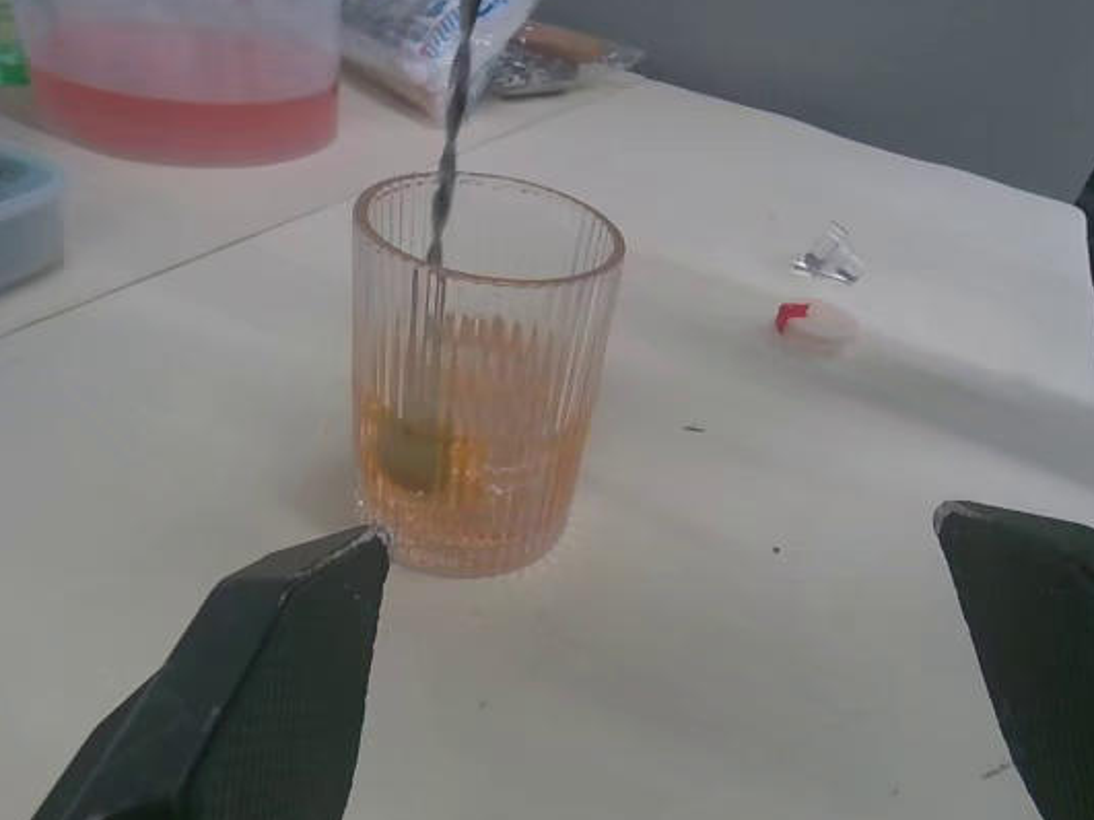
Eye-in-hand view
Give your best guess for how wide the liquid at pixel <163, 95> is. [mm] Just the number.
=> 64
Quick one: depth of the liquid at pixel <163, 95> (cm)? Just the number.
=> 39.8
